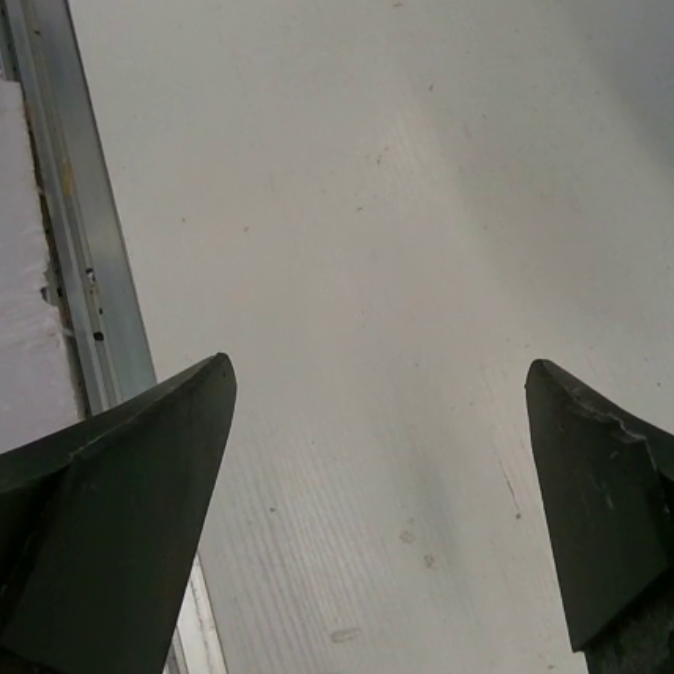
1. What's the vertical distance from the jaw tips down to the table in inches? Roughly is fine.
7 in
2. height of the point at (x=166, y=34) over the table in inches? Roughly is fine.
0 in
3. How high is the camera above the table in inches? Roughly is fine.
13 in
